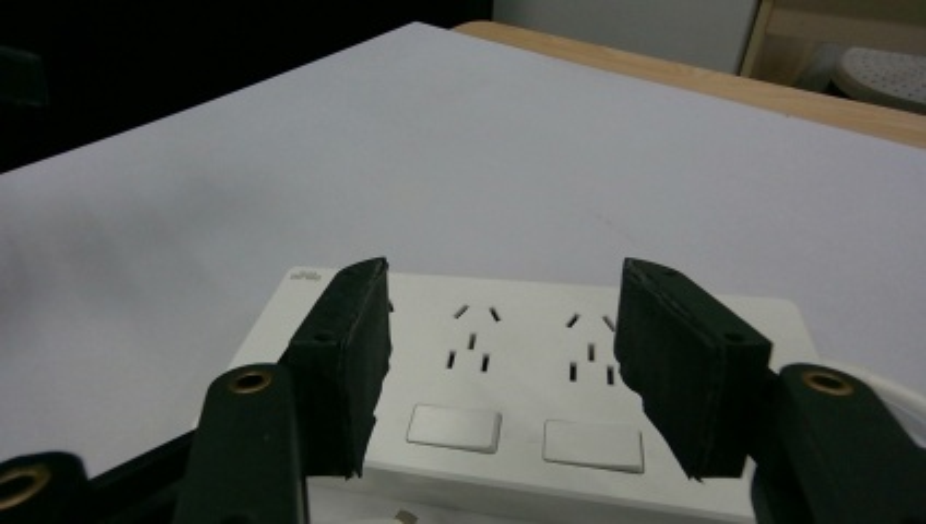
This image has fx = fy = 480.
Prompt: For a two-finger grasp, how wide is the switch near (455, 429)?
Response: 1.2 cm

